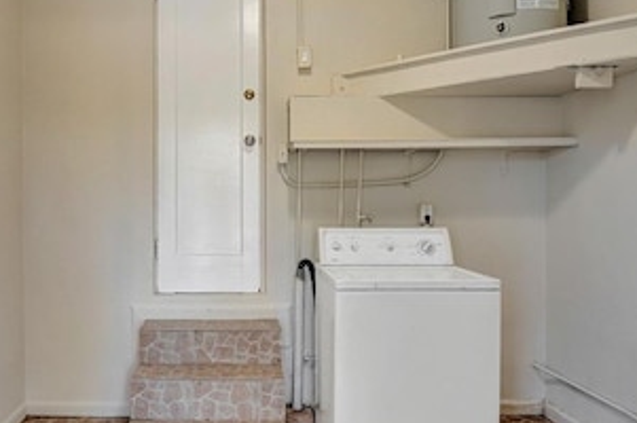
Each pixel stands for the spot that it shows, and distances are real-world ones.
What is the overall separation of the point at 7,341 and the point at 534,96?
2965 millimetres

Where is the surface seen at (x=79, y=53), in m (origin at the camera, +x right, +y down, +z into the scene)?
(-1.30, -0.85, 2.46)

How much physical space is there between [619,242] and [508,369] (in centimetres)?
92

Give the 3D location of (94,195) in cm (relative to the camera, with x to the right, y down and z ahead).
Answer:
(-123, -9, 252)

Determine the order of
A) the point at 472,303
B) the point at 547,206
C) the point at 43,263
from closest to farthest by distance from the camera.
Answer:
the point at 472,303 < the point at 43,263 < the point at 547,206

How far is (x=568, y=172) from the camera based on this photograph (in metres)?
2.73

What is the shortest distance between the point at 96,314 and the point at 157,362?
46 centimetres

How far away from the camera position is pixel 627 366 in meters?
2.38

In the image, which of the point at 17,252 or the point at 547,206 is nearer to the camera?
the point at 17,252

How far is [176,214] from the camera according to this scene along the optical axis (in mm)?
2651

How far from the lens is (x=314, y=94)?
8.86 ft

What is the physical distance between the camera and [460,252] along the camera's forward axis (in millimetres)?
2869

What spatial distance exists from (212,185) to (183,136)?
31 cm

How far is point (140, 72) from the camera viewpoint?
8.29 ft

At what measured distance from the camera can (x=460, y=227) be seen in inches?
113

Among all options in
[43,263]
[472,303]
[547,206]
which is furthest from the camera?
[547,206]

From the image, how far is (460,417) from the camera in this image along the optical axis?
212 cm

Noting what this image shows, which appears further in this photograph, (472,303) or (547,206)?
(547,206)

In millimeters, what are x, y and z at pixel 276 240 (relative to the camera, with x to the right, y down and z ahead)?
(-262, 146, 2720)

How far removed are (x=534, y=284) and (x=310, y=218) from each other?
124cm

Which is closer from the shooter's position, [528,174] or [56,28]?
[56,28]

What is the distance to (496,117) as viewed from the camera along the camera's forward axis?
2.81 meters

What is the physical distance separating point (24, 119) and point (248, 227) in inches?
53.2
